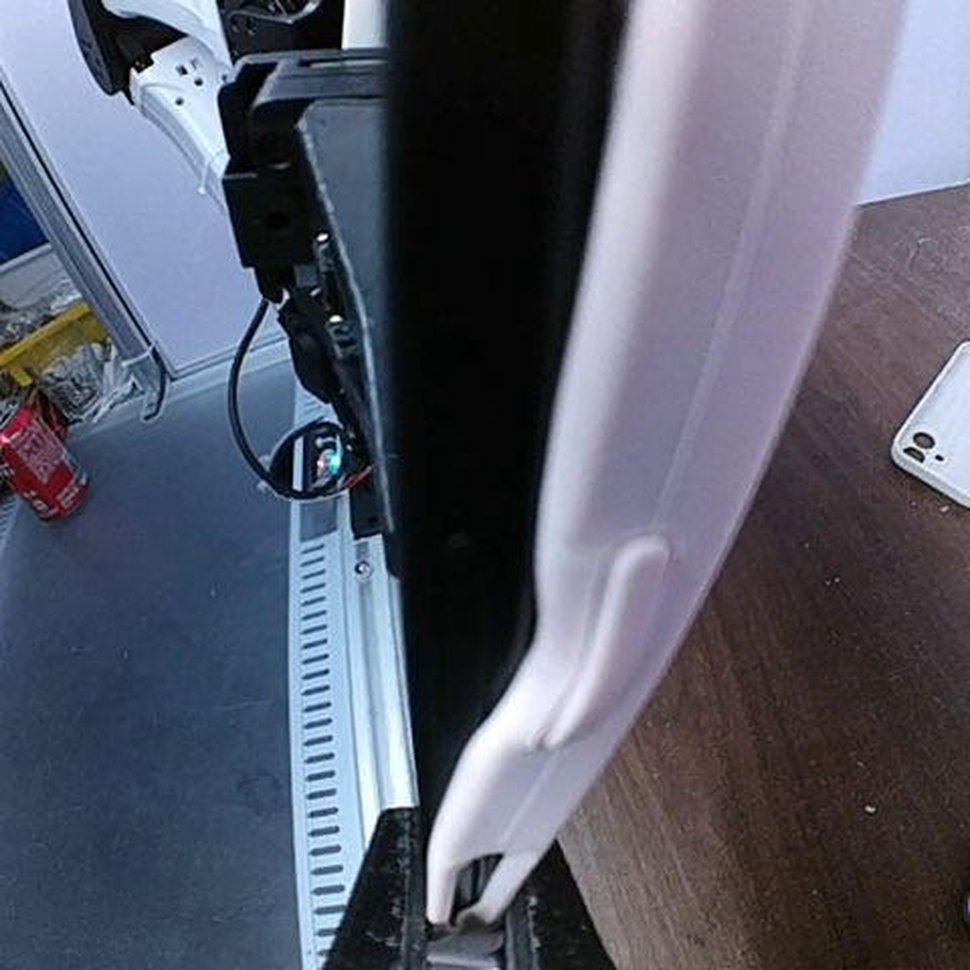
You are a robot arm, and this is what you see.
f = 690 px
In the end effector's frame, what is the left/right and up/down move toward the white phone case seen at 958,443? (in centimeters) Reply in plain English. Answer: Go 32.6cm right and 4.0cm down.
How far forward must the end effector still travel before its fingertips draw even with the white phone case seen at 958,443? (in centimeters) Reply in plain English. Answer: The white phone case seen at 958,443 is 29.0cm ahead.
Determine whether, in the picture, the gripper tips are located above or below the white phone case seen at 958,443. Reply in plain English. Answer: The gripper tips appear below the white phone case seen at 958,443 in the picture.
